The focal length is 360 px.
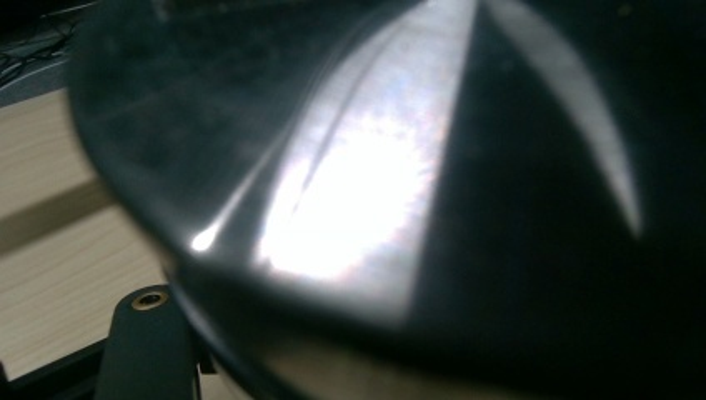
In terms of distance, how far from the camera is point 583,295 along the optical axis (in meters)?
0.122

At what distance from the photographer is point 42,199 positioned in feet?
0.947

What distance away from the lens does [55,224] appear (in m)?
0.274

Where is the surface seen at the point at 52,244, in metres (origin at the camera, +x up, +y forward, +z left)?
(-0.032, 0.262, 0.220)

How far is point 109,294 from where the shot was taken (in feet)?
0.776

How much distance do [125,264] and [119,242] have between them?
0.071ft

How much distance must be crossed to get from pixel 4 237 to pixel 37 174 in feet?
0.216

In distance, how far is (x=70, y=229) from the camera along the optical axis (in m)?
0.270

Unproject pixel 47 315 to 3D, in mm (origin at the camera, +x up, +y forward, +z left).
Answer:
(-74, 229, 195)

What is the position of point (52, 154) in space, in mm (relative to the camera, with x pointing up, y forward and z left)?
(42, 324, 272)

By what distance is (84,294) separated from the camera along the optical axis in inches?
9.34

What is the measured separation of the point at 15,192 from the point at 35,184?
15 millimetres

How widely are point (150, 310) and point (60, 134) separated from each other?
1.205 ft

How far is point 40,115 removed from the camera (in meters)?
0.362

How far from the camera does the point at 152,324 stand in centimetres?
7.1

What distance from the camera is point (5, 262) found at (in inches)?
9.95
